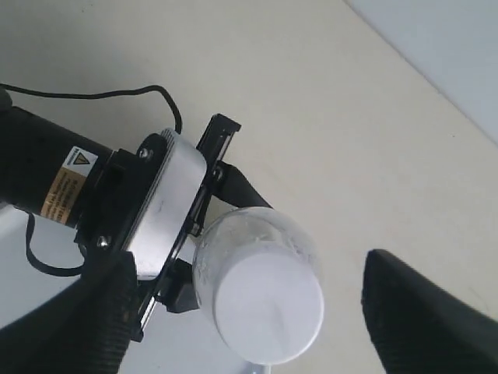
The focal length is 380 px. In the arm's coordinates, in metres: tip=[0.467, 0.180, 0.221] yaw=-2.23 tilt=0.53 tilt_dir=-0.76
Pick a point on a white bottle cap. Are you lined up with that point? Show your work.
White bottle cap: pixel (257, 312)
Spot straight below the gripper: (247, 273)
Gap right in the picture ≈ 0.004 m
Gap up in the picture ≈ -0.013 m
Picture right, in the arm's axes = (cos(yaw), sin(yaw)) = (cos(-2.23), sin(-2.23)) = (-0.612, -0.790)
Picture up, in the arm's axes = (-sin(yaw), cos(yaw)) = (0.790, -0.612)
Move = gap right · picture right + gap up · picture up = 0.004 · (-0.612, -0.790) + (-0.013) · (0.790, -0.612) = (-0.013, 0.005) m
New position = tip + move = (0.467, 0.180) + (-0.013, 0.005) = (0.454, 0.185) m
Distance to move = √((-0.013)² + 0.005²) = 0.014 m
Lined up (within 0.02 m)? 0.014 < 0.02, so yes
